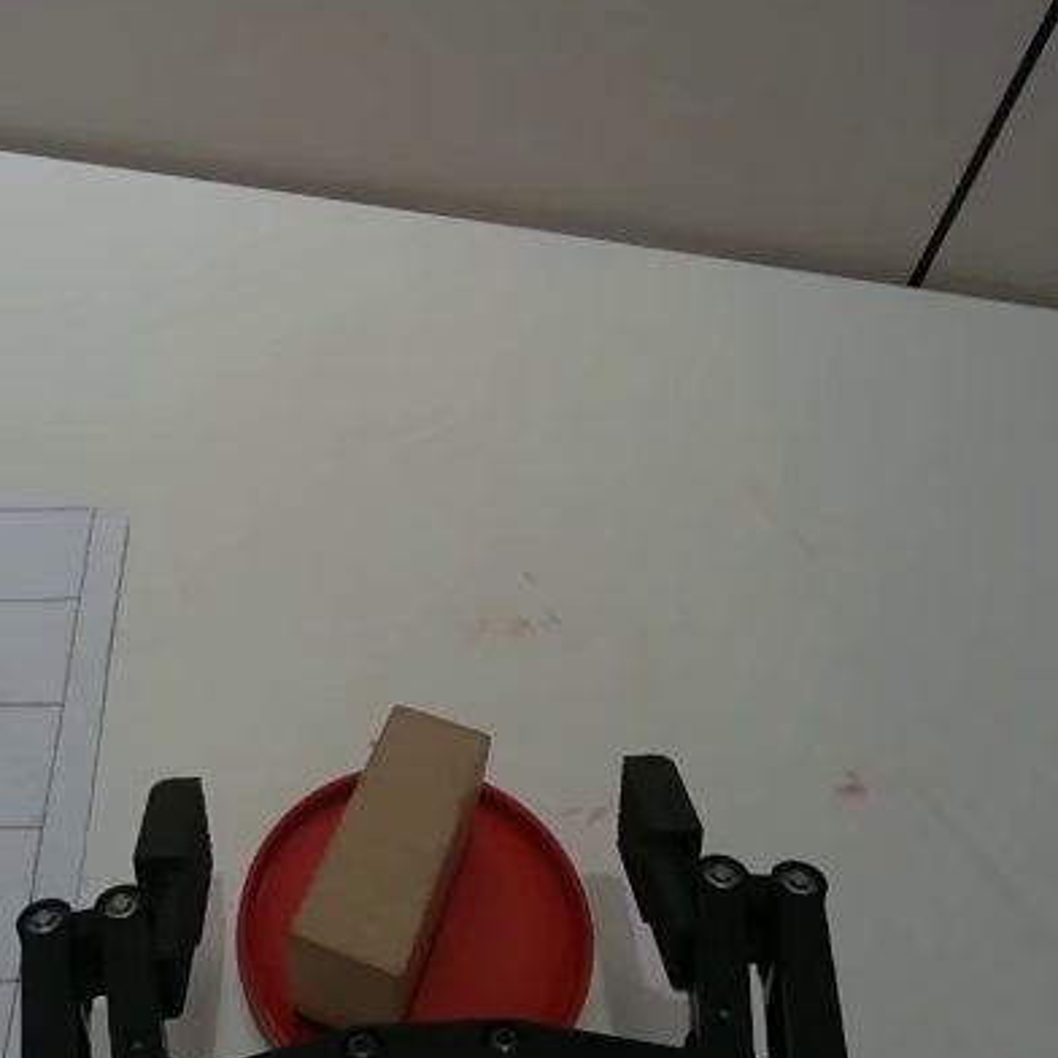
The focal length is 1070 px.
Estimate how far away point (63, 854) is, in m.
0.213
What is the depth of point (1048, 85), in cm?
36.2
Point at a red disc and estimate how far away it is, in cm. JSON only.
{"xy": [511, 948], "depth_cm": 19.6}
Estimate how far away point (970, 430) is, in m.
0.339
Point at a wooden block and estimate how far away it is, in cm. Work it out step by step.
Location: (373, 905)
Opposite edges: (327, 851), (445, 892)
Apparent size = √((445 - 327)² + (892 - 851)²) = 125 px
Actual size ≈ 2.0 cm
Distance = focal length × actual size / apparent size = 1070 × 2.0 / 125 = 17.1 cm
